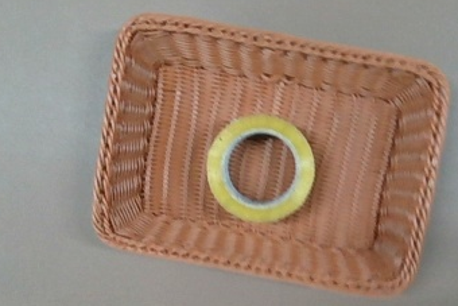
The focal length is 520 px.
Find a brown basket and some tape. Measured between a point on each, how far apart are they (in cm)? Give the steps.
Brown basket: pixel (369, 109), depth ≈ 58.4 cm
Tape: pixel (232, 200), depth ≈ 56.8 cm
Offset across the image ≈ 18.3 cm
Depth offset = 58.4 - 56.8 = 1.6 cm
Straight-line distance = √(offset across the image² + depth offset²) = √(18.3² + 1.6²) = 18.4 cm
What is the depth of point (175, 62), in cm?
58.5
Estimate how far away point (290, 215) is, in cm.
59.8
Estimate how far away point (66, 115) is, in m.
0.597
